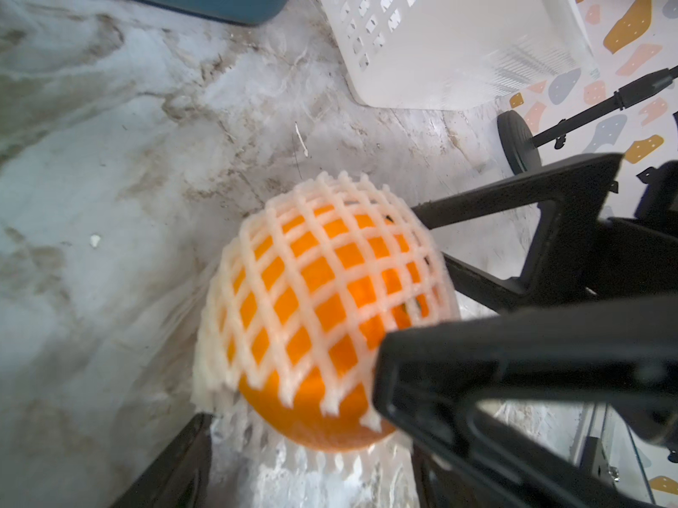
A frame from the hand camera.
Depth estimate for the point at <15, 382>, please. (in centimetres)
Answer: roughly 6.3 cm
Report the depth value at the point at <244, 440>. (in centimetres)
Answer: roughly 9.5 cm
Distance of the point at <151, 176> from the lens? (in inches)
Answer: roughly 3.8 in
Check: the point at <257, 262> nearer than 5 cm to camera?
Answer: nope
